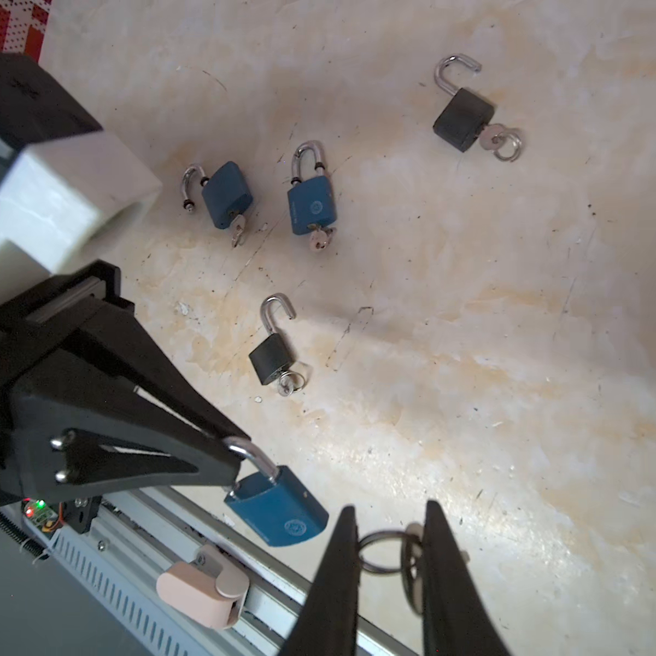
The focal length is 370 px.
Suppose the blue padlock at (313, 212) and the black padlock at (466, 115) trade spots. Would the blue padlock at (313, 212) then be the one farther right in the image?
yes

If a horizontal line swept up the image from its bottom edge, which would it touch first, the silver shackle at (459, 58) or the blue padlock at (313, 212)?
the blue padlock

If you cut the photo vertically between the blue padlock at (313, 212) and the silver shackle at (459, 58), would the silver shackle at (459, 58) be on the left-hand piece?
no

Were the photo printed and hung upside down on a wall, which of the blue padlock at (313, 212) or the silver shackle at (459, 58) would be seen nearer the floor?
the silver shackle

